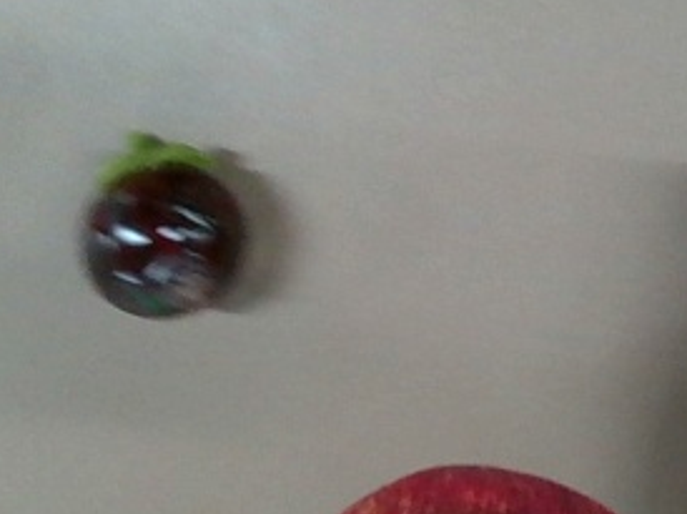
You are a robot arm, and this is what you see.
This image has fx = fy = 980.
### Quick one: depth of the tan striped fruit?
The camera can't see the tan striped fruit from here.

### Give the pixel coordinates of the small dark fruit.
(x=164, y=234)

### How much distance separates the camera from the spot at pixel (x=567, y=116)?
~37 centimetres.

